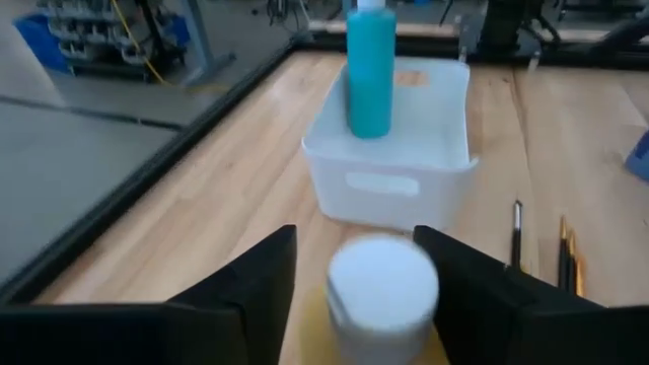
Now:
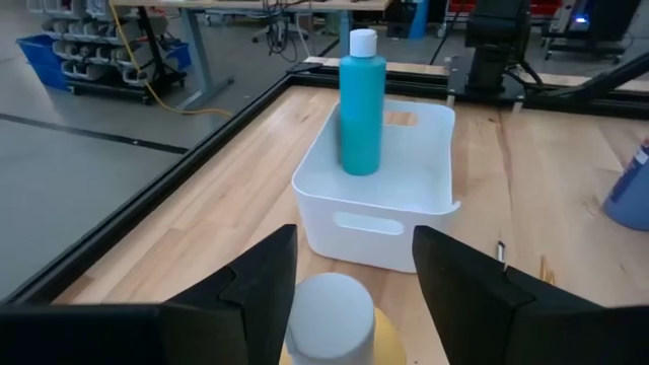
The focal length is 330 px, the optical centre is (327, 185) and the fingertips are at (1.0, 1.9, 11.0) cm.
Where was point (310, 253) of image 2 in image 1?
[322, 220]
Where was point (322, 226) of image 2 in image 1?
[335, 188]
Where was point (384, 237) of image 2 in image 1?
[400, 197]
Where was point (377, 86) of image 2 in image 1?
[387, 42]
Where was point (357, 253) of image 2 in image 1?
[372, 214]
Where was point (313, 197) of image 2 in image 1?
[325, 158]
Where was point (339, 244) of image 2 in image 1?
[353, 206]
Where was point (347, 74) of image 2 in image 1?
[355, 31]
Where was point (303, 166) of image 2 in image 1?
[313, 129]
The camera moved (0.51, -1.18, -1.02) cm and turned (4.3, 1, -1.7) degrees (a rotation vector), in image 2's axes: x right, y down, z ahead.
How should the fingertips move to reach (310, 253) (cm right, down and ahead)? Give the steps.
In image 1: (322, 220)
Lens distortion: small
With the camera's turn undone = (322, 220) rotated by (-4.3, -1, 1.7) degrees = (315, 245)
Disparity in y = 245 - 253 = -8 px, too small to triangulate
Estimated depth ≈ 31.9 cm
Right of the camera = (x - centre x) × depth / focal length = (310 - 327) × 31.9 / 330 = -1.6 cm
Down from the camera = (y - centre y) × depth / focal length = (253 - 185) × 31.9 / 330 = 6.6 cm
From the fingertips = (right, down, depth) - fingertips = (-1.6, 6.6, 31.9) - (1.0, 1.9, 11.0) = (-2.6, 4.7, 20.9) cm
Is that point where the fingertips would close? no
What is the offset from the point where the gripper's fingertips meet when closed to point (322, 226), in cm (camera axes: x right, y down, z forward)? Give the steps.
In image 1: (335, 188)
Lens distortion: small
With the camera's turn undone = (335, 188) rotated by (-4.3, -1, 1.7) degrees = (329, 213)
Disparity in y = 213 - 226 = -13 px
Pixels from centre = 213 - 185 = 28 px
Depth = (focal length × move down - pixels from centre × move ahead) / disparity = (330 × (-1.18) - 28 × (-1.02)) / (-13) = (-389.4 - (-28.56)) / (-13) = -360.84 / (-13) = 27.8 cm
Right of the camera = (x - centre x) × depth / focal length = (322 - 327) × 27.8 / 330 = -0.4 cm
Down from the camera = (y - centre y) × depth / focal length = (226 - 185) × 27.8 / 330 = 3.5 cm
From the fingertips = (right, down, depth) - fingertips = (-0.4, 3.5, 27.8) - (1.0, 1.9, 11.0) = (-1.4, 1.6, 16.8) cm
Is that point where the fingertips would close? no
